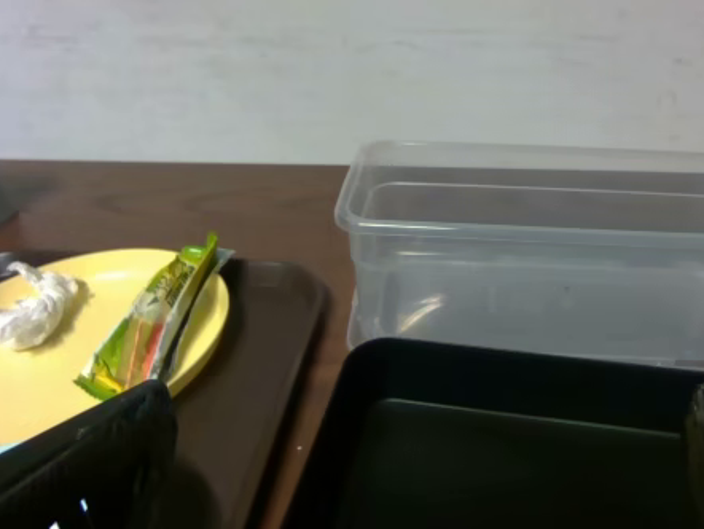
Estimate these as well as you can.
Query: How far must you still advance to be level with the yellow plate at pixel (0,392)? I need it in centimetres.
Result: 16cm
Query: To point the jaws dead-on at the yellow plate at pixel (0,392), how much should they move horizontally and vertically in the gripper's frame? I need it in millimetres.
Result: left 251mm, down 137mm
